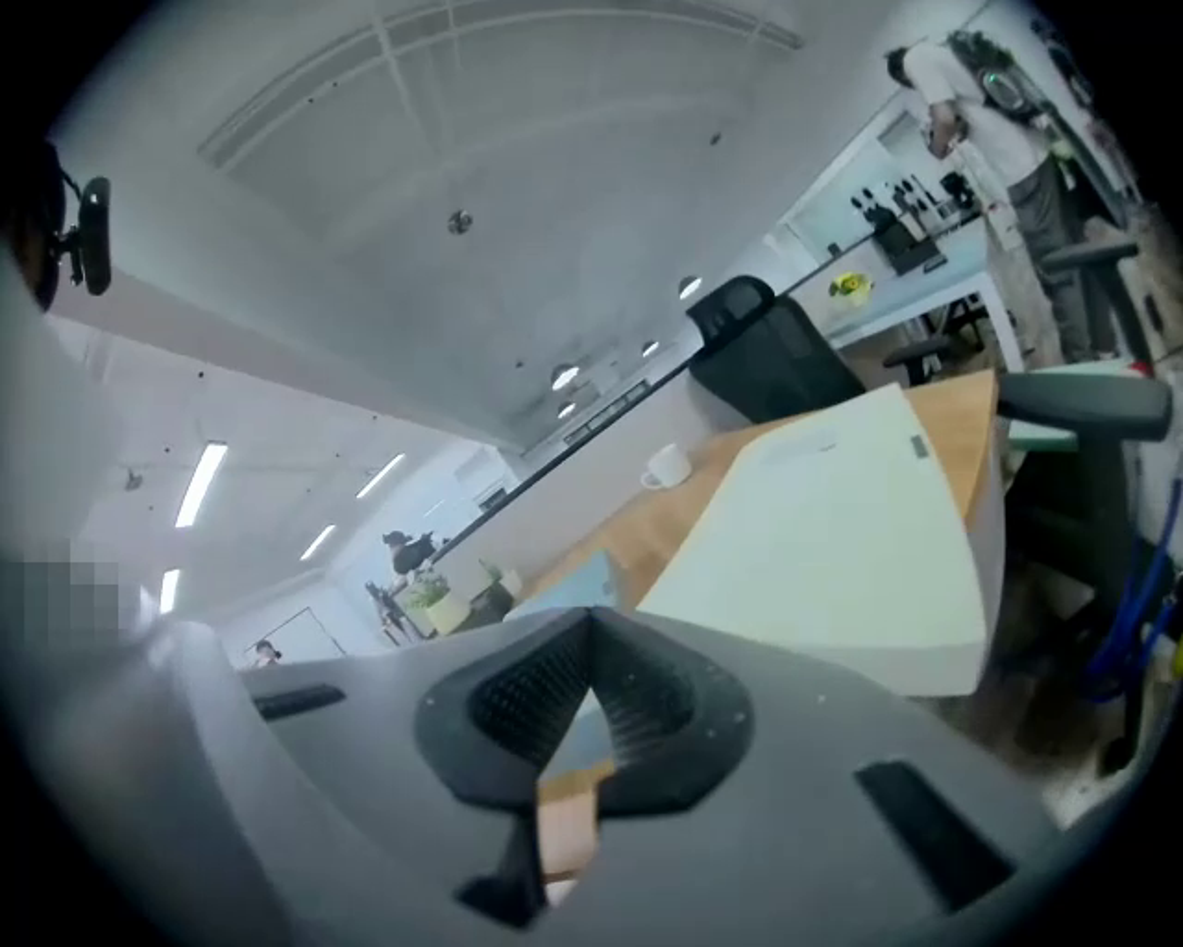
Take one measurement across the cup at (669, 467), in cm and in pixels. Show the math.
Real span: about 13.8 cm
Endpoints: (644, 486), (685, 455)
Span in pixels = sqrt((685 - 644)^2 + (486 - 455)^2) = 51 px
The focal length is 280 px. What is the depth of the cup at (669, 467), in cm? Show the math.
Depth = focal length * real span / span in pixels = 280 * 13.8 / 51 = 75.8 cm
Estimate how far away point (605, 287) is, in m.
4.317
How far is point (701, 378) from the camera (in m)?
0.831
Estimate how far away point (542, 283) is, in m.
3.490
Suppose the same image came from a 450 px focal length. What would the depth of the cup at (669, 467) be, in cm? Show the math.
Depth = focal length * real span / span in pixels = 450 * 13.8 / 51 = 121.8 cm
